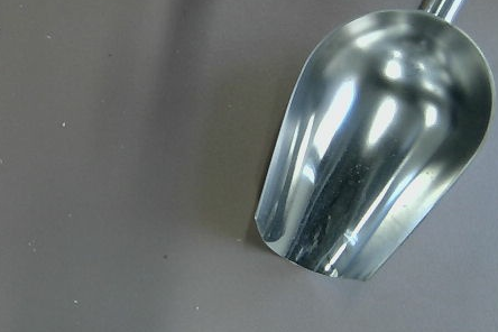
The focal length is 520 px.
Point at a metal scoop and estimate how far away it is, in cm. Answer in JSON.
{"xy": [387, 118], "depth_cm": 27.7}
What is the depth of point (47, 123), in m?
0.306
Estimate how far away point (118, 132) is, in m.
0.304
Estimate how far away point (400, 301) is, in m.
0.292
